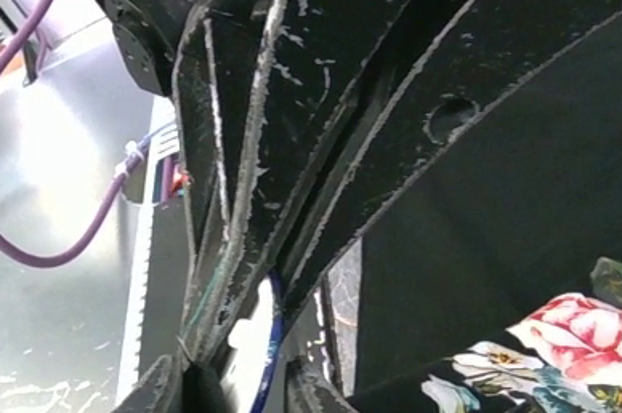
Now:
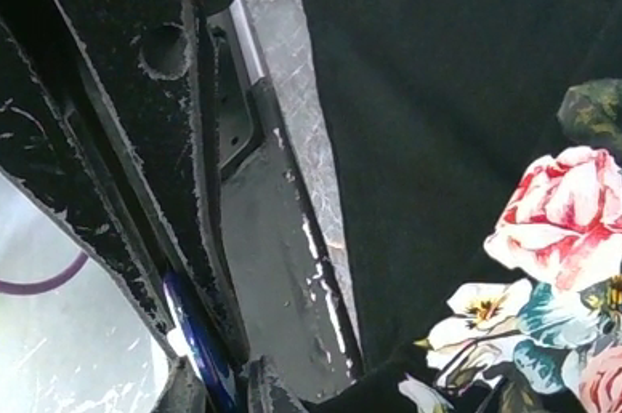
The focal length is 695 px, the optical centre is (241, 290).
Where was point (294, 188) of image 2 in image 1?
hidden
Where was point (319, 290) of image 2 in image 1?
[317, 352]
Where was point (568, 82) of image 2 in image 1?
[601, 254]
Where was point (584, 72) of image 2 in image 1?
[618, 251]
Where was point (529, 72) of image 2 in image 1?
[567, 237]
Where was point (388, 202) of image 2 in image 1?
[412, 300]
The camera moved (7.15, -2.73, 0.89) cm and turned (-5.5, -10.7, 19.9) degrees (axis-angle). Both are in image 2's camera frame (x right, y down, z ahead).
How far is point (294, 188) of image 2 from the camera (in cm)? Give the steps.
Match in image 1: hidden, so can't triangulate
Depth ≈ 36.9 cm
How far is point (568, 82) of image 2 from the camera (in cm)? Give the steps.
Match in image 1: (601, 254)
Lens distortion: small
Corrected for the turn = (601, 254) rotated by (5.5, 10.7, -19.9) degrees = (739, 16)
Disparity in x = 739 − 568 = 171 px
Pixels from centre = 739 − 241 = 498 px
Depth = (focal length × move right − pixels from centre × move ahead) / disparity = (695 × 7.15 − 498 × 0.89) / 171 = (4969.25 − 443.22) / 171 = 4526.03 / 171 = 26.5 cm
